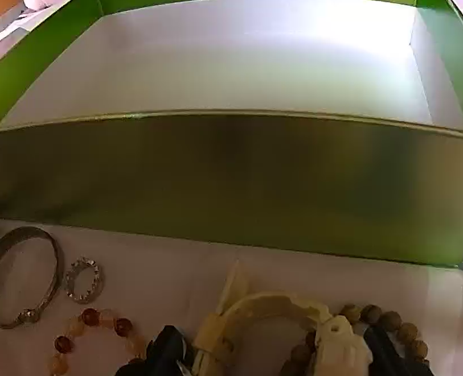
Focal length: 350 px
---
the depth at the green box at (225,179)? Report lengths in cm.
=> 11.6 cm
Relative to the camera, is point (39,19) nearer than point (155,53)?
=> No
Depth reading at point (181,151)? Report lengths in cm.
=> 11.0 cm
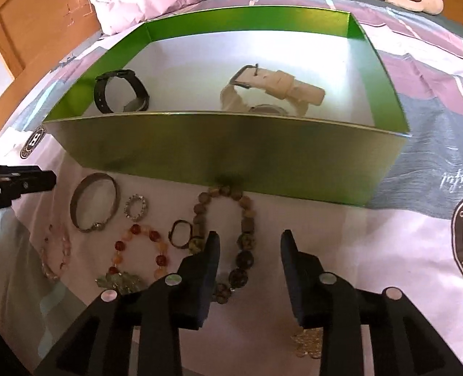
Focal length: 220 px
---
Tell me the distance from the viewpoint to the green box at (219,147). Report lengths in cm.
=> 11.9 cm
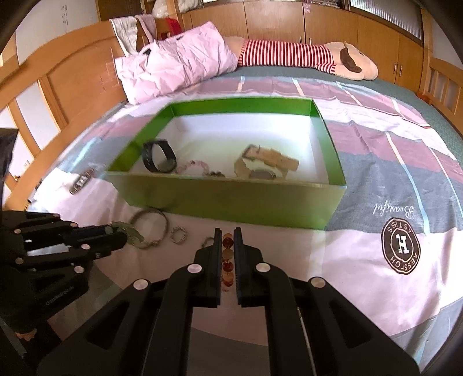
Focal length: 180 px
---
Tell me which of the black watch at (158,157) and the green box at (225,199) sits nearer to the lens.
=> The green box
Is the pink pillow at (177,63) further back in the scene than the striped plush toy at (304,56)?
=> No
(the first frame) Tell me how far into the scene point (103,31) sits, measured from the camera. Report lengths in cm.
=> 29.0 cm
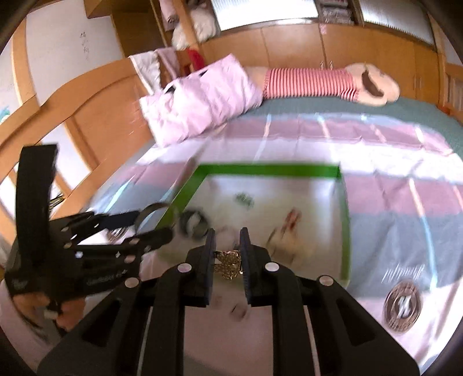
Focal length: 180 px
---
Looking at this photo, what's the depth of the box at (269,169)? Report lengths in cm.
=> 31.5 cm
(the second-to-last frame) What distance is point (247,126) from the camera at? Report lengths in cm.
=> 32.0 cm
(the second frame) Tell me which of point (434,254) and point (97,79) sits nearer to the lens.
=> Point (434,254)
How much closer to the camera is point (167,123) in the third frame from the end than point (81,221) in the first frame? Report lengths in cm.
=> 5.6 cm
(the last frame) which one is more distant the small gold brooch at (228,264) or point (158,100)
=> Point (158,100)
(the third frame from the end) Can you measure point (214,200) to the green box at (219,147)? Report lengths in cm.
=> 4.9 cm
